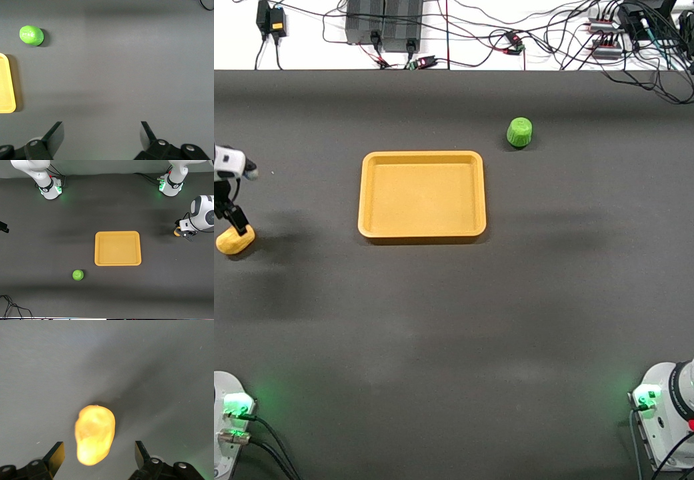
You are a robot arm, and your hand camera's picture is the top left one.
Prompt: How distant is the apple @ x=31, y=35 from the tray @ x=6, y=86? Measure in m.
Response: 0.278m.

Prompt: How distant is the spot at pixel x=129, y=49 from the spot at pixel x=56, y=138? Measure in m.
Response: 0.469m.

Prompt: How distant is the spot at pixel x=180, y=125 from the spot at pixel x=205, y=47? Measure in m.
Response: 0.359m.

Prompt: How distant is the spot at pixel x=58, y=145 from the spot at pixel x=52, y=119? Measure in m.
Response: 0.520m.

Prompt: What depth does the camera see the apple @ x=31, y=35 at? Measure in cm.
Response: 47.5cm.

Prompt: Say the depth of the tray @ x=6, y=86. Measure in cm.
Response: 57.3cm.

